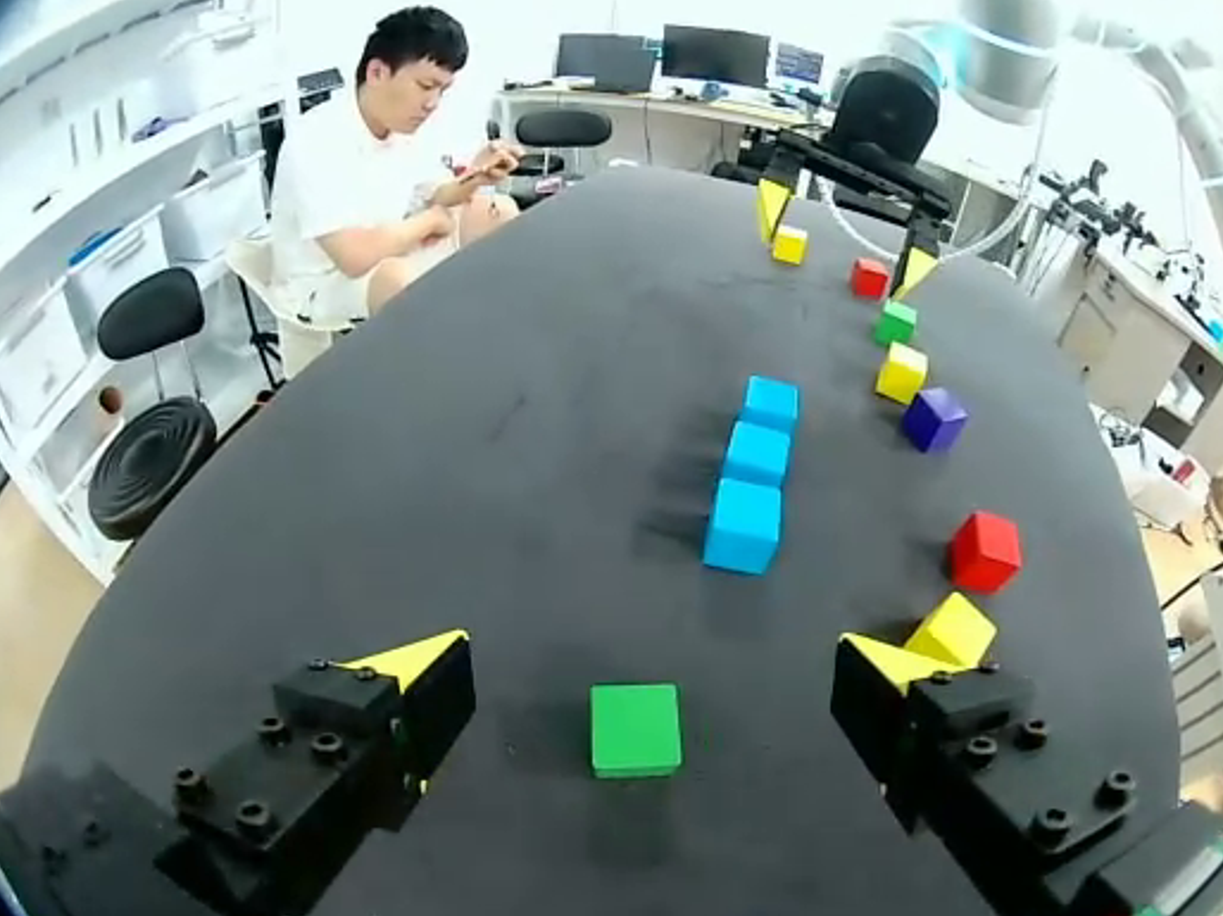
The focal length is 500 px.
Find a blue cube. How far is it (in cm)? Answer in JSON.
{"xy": [748, 507], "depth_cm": 22.5}
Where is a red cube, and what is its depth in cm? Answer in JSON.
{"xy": [986, 548], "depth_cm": 21.6}
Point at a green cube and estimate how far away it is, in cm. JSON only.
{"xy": [636, 719], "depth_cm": 15.7}
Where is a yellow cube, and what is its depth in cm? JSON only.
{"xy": [957, 631], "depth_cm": 18.2}
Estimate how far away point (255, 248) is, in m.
0.91
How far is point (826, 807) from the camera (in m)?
0.16
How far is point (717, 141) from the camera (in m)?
2.39
